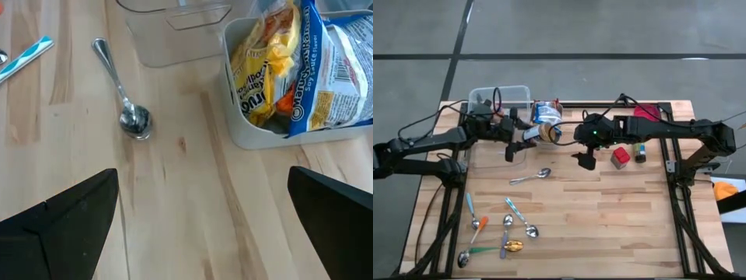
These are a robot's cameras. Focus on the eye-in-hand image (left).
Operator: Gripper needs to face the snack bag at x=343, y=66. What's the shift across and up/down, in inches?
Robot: right 5.1, then up 1.4
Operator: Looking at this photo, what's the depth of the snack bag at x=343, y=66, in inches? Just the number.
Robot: 8.8
